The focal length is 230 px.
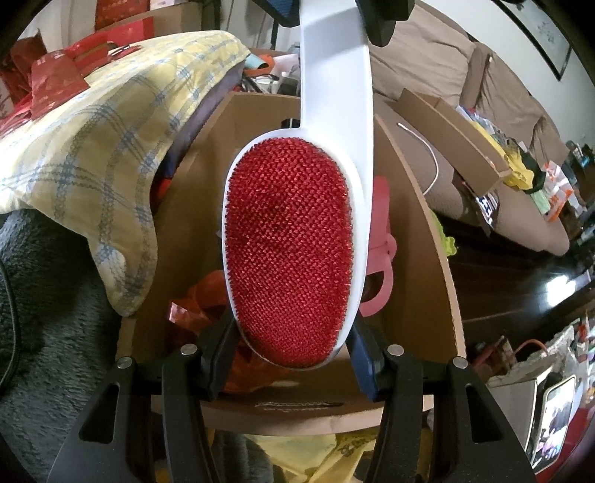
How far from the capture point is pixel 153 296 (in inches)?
5.17

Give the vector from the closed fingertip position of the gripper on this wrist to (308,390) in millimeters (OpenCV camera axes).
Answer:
(15, 106, 65)

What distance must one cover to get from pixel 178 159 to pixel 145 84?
0.296 ft

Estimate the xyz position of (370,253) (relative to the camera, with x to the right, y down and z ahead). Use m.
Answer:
(0.069, 0.006, 0.192)

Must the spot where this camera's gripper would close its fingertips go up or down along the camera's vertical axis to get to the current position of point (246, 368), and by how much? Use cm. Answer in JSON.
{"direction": "down", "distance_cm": 4.1}

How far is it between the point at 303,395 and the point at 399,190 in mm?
245

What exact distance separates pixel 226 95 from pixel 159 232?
25.6cm

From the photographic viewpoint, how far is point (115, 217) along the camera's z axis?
0.09m

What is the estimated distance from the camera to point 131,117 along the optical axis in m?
0.10

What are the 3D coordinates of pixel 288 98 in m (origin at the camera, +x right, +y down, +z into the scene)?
(-0.006, -0.227, 0.298)

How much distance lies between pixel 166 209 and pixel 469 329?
1060 mm

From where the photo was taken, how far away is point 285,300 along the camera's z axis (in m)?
0.09

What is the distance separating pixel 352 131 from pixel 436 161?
55.6 centimetres

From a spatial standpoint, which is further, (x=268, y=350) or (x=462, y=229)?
(x=462, y=229)

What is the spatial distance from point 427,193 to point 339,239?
0.53m

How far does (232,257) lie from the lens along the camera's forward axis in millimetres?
85

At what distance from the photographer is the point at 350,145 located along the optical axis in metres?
0.07

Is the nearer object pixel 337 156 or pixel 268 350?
pixel 337 156

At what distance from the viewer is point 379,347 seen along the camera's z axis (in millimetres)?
77

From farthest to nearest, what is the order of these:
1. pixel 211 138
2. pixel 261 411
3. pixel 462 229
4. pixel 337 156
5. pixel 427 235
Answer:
pixel 462 229 > pixel 211 138 > pixel 427 235 > pixel 261 411 > pixel 337 156

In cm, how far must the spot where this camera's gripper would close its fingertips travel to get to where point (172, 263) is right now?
10.3

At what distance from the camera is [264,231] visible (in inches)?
3.05

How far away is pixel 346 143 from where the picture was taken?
0.222 ft

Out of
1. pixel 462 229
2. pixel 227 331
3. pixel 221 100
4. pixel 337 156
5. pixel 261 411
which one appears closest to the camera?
pixel 337 156

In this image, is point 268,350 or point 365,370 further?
point 268,350

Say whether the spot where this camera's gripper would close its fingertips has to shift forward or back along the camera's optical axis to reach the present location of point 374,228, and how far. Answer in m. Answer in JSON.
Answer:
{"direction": "forward", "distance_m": 0.063}

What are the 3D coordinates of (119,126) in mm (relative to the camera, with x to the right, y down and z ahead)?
(-105, -73, 95)
